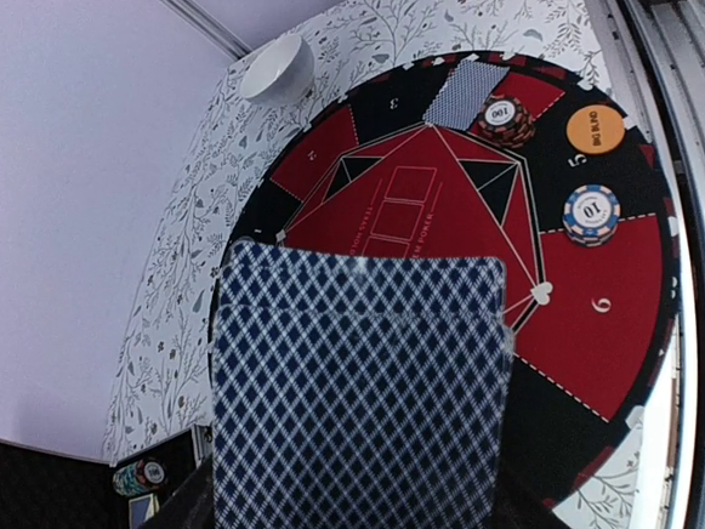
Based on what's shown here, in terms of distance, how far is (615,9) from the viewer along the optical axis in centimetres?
31.7

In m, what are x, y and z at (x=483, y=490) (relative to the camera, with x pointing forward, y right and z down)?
(0.065, 0.024, 0.041)

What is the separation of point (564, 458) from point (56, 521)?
1.753 feet

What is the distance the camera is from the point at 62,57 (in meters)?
0.528

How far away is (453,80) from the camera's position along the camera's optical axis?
1.268ft

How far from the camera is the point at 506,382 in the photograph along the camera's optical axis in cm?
6.9

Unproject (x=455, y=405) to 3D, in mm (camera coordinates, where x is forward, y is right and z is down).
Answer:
(69, 18, 25)

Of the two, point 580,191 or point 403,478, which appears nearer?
point 403,478

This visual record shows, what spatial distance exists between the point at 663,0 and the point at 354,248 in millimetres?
398

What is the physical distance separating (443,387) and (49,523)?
1.763ft

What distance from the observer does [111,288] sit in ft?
2.008

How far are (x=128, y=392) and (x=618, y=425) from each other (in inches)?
24.63

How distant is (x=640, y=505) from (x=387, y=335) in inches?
9.32

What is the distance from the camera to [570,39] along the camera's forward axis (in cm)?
32.0

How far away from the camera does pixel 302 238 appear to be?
0.432m

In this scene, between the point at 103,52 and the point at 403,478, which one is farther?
the point at 103,52

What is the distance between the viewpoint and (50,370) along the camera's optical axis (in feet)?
1.680

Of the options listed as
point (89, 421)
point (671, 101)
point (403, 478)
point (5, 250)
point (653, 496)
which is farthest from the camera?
point (89, 421)

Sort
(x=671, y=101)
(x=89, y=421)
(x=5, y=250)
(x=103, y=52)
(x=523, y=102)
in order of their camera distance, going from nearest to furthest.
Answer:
1. (x=671, y=101)
2. (x=523, y=102)
3. (x=5, y=250)
4. (x=89, y=421)
5. (x=103, y=52)

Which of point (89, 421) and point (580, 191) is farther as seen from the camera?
point (89, 421)

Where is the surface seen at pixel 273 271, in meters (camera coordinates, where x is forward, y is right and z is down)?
(0.075, -0.014, 0.001)

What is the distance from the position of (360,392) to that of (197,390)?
1.453 ft

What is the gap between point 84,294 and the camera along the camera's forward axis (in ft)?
1.877
